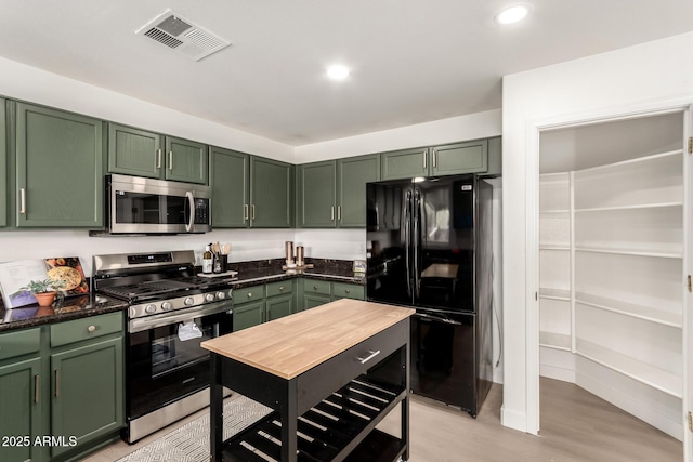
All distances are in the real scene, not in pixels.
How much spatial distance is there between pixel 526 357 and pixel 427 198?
1.42 metres

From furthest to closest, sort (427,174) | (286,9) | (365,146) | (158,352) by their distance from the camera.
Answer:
(365,146) → (427,174) → (158,352) → (286,9)

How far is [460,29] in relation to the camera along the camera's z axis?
1.92 m

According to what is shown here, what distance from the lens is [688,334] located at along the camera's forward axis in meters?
1.95

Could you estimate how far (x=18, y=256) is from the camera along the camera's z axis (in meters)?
2.32

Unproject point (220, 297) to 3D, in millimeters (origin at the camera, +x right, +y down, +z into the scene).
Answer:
(-1096, 574, 2863)

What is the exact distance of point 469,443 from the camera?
7.62ft

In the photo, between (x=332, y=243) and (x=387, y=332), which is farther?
(x=332, y=243)

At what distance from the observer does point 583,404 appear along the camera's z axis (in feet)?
9.30

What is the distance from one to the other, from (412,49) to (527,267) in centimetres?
175

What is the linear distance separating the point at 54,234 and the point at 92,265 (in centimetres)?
34

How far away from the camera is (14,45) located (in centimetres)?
210

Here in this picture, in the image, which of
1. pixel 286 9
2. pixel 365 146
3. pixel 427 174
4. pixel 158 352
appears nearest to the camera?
pixel 286 9

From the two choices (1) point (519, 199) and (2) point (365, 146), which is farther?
(2) point (365, 146)

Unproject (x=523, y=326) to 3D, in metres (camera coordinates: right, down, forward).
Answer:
(1.32, 0.71, 2.45)

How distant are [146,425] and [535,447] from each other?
8.96 ft

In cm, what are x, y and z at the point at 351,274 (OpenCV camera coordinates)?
(6, 52, 399)

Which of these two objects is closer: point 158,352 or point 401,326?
point 401,326

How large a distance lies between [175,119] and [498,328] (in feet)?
12.5

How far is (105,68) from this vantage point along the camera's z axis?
2.38m

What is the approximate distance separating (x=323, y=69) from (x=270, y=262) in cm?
256

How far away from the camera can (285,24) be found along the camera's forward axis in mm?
1876

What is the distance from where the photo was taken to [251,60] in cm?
226
